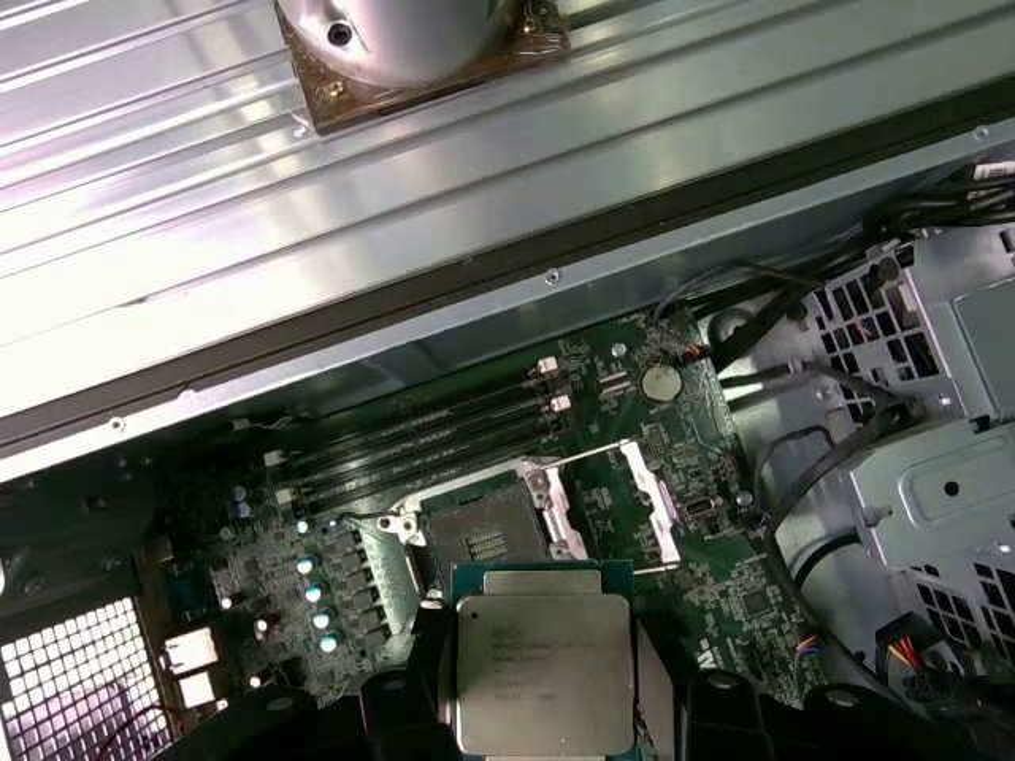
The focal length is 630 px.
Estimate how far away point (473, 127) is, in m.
0.373
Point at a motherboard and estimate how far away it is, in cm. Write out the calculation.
Location: (605, 492)
Edges: (165, 509), (755, 507)
Apparent span = sqrt((755 - 165)^2 + (509 - 507)^2) = 590 px
Physical span ≈ 30.9 cm
Distance = focal length * physical span / apparent span = 630 * 30.9 / 590 = 33.0 cm
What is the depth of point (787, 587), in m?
0.313
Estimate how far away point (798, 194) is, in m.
0.187
